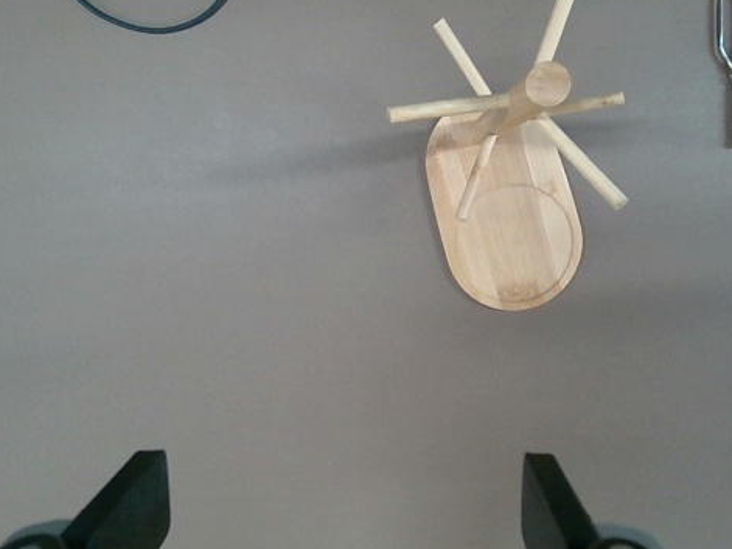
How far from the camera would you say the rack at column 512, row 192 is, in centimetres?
Depth: 60.0 cm.
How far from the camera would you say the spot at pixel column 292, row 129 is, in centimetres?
Depth: 61.6 cm.
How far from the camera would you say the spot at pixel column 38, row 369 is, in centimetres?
Depth: 67.0 cm.
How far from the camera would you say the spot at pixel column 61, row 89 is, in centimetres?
Depth: 62.5 cm.
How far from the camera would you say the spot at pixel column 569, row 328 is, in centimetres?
Depth: 62.7 cm.
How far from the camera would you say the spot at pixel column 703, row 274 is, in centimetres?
Depth: 61.0 cm.
